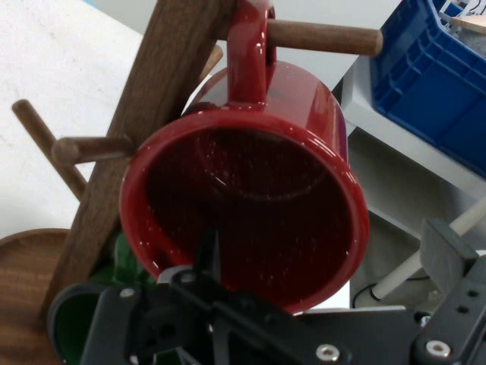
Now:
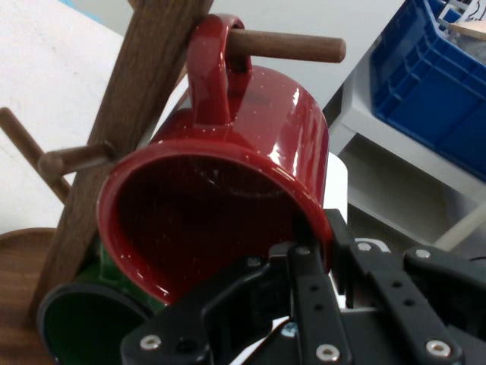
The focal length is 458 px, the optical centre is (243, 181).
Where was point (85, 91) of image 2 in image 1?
[87, 82]
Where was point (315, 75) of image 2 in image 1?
[316, 68]
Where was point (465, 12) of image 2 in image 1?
[467, 6]
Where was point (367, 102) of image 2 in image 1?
[367, 95]
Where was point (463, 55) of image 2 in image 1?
[465, 50]
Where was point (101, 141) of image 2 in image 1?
[120, 134]
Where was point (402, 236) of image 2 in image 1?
[399, 231]
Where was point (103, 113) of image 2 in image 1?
[123, 105]
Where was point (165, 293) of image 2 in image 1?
hidden
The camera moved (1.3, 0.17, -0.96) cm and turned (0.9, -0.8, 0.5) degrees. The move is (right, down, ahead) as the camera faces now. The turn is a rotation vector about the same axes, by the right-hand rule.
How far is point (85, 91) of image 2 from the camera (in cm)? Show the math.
In image 1: (87, 82)
Lens distortion: small
Corrected for the turn = (87, 82) rotated by (-0.9, 0.8, -0.5) degrees = (94, 91)
Disparity in x = 94 - 85 = 9 px, too small to triangulate
Depth ≈ 52.1 cm
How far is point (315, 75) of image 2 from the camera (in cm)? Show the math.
In image 1: (316, 68)
Lens distortion: small
Corrected for the turn = (316, 68) rotated by (-0.9, 0.8, -0.5) degrees = (321, 75)
Disparity in x = 321 - 315 = 6 px, too small to triangulate
Depth ≈ 106.5 cm
